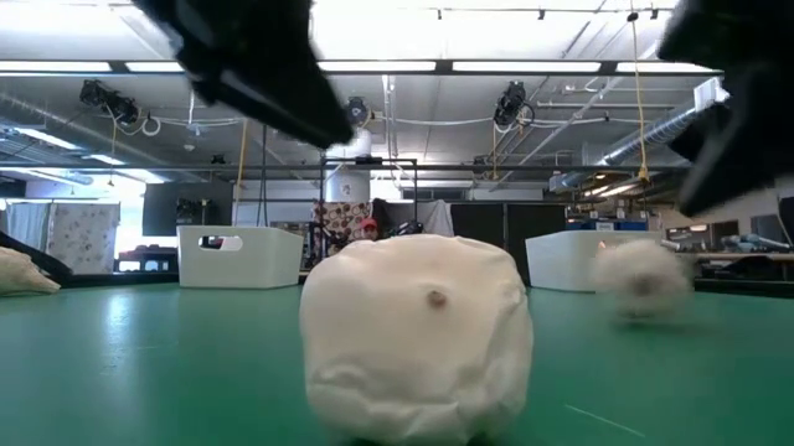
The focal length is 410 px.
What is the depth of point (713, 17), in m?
0.229
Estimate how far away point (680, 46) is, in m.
0.258
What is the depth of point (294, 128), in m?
0.270
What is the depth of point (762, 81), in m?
0.207
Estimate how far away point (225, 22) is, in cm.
14.6
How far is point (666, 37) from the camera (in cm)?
25.5
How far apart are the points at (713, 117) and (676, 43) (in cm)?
5.3
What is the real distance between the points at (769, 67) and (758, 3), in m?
0.045
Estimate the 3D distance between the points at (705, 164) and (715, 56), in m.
0.075
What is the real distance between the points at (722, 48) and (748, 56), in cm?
1.5
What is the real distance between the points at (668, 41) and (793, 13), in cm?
5.7
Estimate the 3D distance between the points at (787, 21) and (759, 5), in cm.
1.6
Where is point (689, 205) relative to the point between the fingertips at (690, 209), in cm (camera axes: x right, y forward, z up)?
-0.4, -0.5, 0.3
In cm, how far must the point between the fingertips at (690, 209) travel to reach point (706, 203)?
0.9
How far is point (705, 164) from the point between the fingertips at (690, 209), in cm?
3.1
